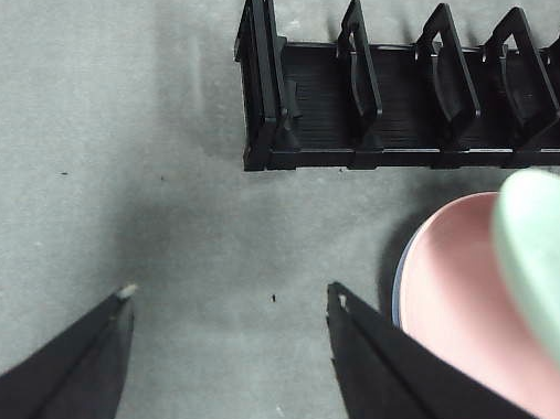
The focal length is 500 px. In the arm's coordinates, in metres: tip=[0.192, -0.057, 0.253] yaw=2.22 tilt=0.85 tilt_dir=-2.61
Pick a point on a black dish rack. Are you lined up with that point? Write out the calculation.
Black dish rack: pixel (401, 103)
Where the gripper would land, going straight down: (185, 390)
Gap right in the picture ≈ 0.174 m
Gap up in the picture ≈ 0.227 m
Picture right, in the arm's axes = (cos(yaw), sin(yaw)) = (cos(2.22), sin(2.22)) = (-0.605, 0.797)
Picture up, in the arm's axes = (-sin(yaw), cos(yaw)) = (-0.797, -0.605)
Move = gap right × picture right + gap up × picture up = 0.174 × (-0.605, 0.797) + 0.227 × (-0.797, -0.605) = (-0.286, 0.001) m
Target = tip + move = (0.192, -0.057) + (-0.286, 0.001) = (-0.094, -0.056) m
Distance to move = √((-0.286)² + 0.001²) = 0.286 m
Lined up (within 0.02 m)? 0.286 ≥ 0.02, so no
